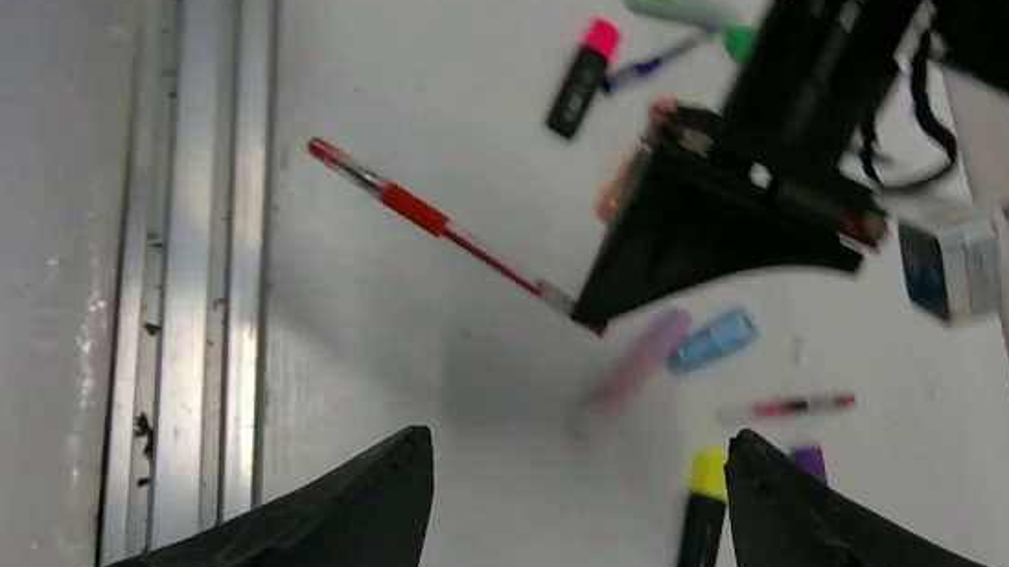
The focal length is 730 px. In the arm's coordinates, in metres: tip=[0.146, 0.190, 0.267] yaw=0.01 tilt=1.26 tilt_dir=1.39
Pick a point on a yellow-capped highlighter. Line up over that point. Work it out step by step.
Yellow-capped highlighter: pixel (706, 486)
Spot straight below the gripper: (331, 535)
Gap right in the picture ≈ 0.226 m
Gap up in the picture ≈ 0.042 m
Picture right, in the arm's axes = (cos(yaw), sin(yaw)) = (cos(0.01), sin(0.01)) = (1.000, 0.010)
Picture up, in the arm's axes = (-sin(yaw), cos(yaw)) = (-0.010, 1.000)
Move = gap right × picture right + gap up × picture up = 0.226 × (1.000, 0.010) + 0.042 × (-0.010, 1.000) = (0.226, 0.044) m
Goal = tip + move = (0.146, 0.190) + (0.226, 0.044) = (0.372, 0.234) m
Length of the move = √(0.226² + 0.044²) = 0.230 m
Lined up already (within 0.02 m)? 0.230 ≥ 0.02, so no
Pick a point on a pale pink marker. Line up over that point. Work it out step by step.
Pale pink marker: pixel (615, 393)
Spot straight below the gripper: (331, 535)
Gap right in the picture ≈ 0.163 m
Gap up in the picture ≈ 0.097 m
Picture right, in the arm's axes = (cos(yaw), sin(yaw)) = (cos(0.01), sin(0.01)) = (1.000, 0.010)
Picture up, in the arm's axes = (-sin(yaw), cos(yaw)) = (-0.010, 1.000)
Move = gap right × picture right + gap up × picture up = 0.163 × (1.000, 0.010) + 0.097 × (-0.010, 1.000) = (0.162, 0.099) m
Goal = tip + move = (0.146, 0.190) + (0.162, 0.099) = (0.308, 0.289) m
Length of the move = √(0.162² + 0.099²) = 0.190 m
Lined up already (within 0.02 m)? 0.190 ≥ 0.02, so no
